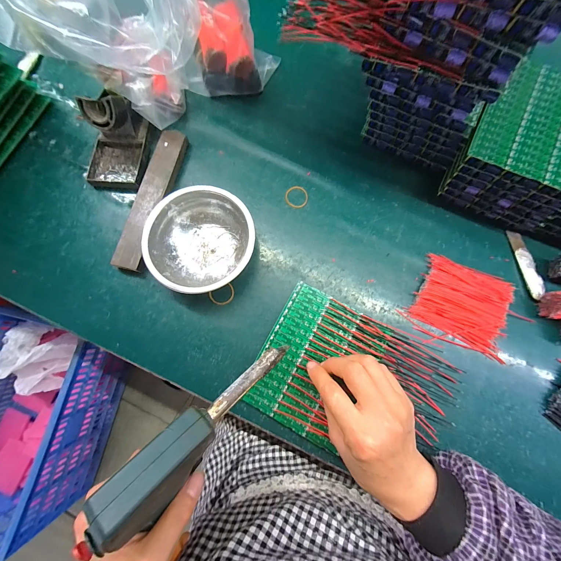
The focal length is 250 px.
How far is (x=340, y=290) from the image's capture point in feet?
1.045

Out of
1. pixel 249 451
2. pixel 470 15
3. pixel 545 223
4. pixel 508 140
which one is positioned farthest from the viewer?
pixel 249 451

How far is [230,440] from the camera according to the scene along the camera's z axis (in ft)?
1.322

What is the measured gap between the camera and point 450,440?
0.280 meters

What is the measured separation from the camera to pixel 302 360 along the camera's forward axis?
28.8 cm

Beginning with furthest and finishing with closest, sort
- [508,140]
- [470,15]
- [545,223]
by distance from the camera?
1. [545,223]
2. [508,140]
3. [470,15]

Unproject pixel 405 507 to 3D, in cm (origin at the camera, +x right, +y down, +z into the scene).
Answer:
(10.4, 18.9, 21.0)

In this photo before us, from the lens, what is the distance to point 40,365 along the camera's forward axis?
0.814 meters

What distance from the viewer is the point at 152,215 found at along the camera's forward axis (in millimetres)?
300

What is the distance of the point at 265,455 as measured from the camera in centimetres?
35.0

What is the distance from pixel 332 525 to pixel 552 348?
0.324 meters

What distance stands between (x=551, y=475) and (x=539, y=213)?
0.290 meters

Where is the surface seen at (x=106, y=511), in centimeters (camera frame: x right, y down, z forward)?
(-10.3, 13.7, 14.9)

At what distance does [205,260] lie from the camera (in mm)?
325

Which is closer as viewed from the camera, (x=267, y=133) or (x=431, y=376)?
(x=431, y=376)

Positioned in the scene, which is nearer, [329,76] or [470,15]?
[470,15]

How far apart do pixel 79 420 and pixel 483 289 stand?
3.360 ft

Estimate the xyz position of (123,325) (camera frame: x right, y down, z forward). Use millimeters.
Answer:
(-191, 55, 308)

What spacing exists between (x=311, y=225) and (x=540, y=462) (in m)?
0.368

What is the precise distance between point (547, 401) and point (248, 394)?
1.113ft

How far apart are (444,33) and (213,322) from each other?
351 millimetres

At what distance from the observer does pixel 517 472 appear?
27.2cm

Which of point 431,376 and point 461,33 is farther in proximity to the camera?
point 431,376
